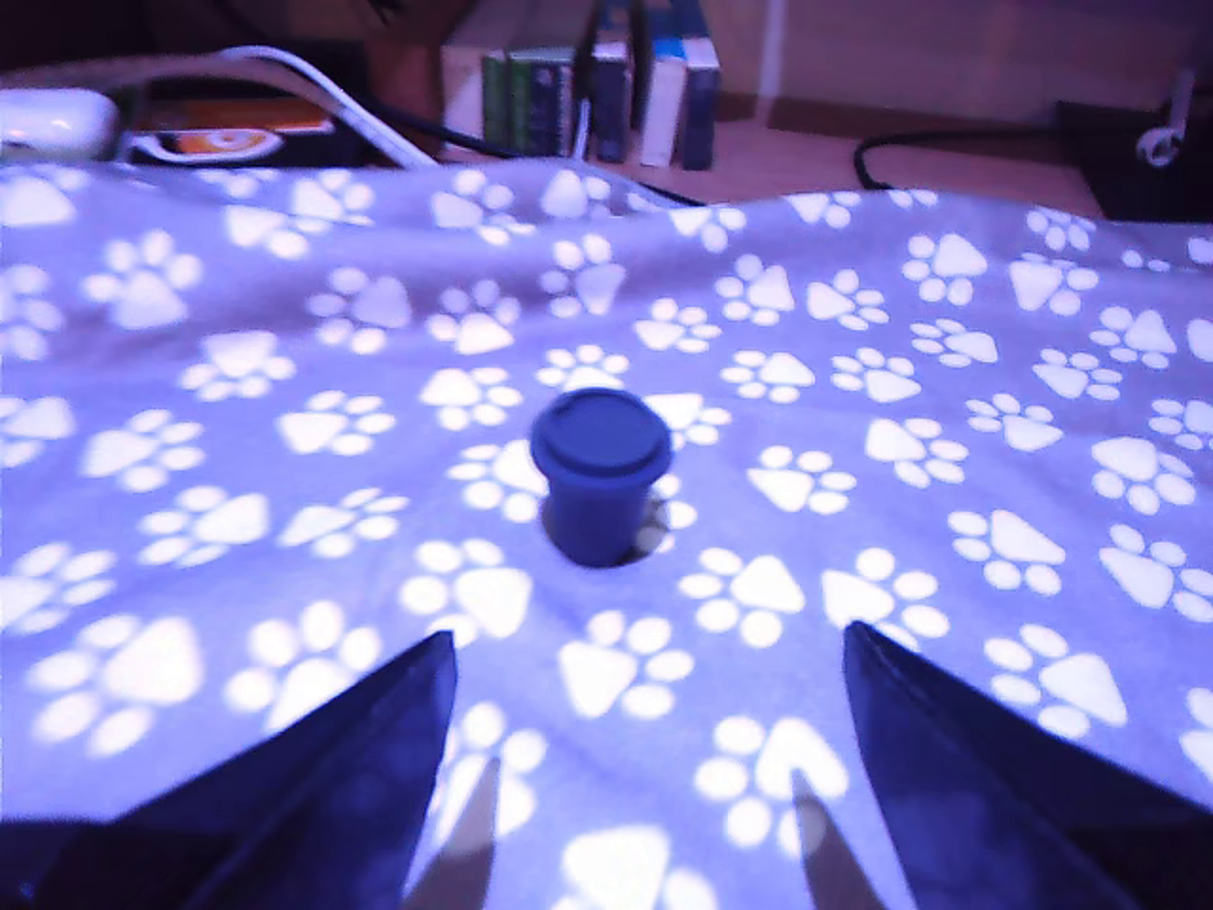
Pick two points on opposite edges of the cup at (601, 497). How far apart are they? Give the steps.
Physical span ≈ 4.7 cm
Edges: (601, 389), (601, 565)
Span in pixels = 565 − 389 = 176 px
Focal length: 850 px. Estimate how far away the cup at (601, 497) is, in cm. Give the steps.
Depth = focal length × physical span ÷ span in pixels = 850 × 4.7 ÷ 176 = 22.7 cm
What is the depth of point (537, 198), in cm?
34.1
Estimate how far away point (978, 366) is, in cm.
31.6
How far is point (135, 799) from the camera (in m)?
0.174
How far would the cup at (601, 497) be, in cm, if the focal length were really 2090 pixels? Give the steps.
Depth = focal length × physical span ÷ span in pixels = 2090 × 4.7 ÷ 176 = 55.8 cm
